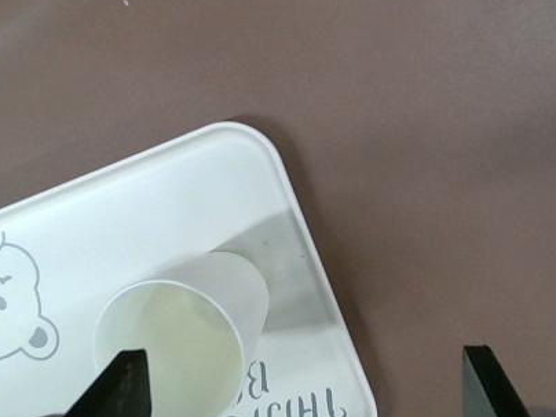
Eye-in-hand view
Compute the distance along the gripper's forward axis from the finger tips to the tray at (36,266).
approximately 18.4 cm
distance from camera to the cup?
approximately 33.2 cm
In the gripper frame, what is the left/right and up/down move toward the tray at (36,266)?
left 18.8 cm, down 3.0 cm
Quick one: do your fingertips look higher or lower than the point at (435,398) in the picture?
higher
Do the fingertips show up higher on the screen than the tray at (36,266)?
no
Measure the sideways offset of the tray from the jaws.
left 18.8 cm
